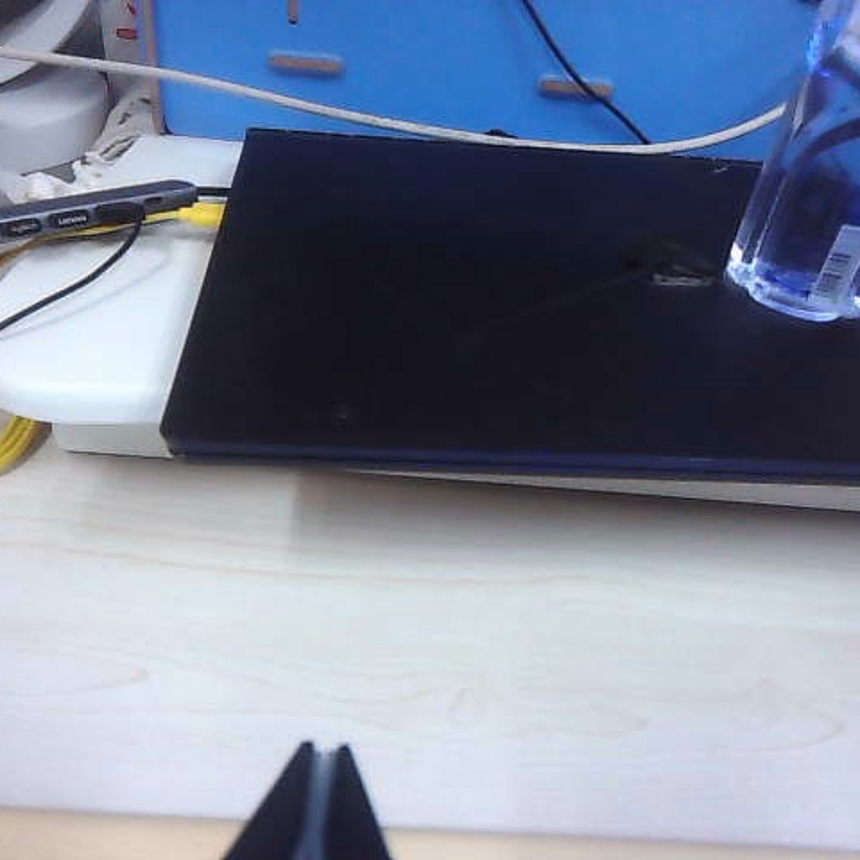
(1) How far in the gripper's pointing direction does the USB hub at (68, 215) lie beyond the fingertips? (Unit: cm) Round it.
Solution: approx. 27 centimetres
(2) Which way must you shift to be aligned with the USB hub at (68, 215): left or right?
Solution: left
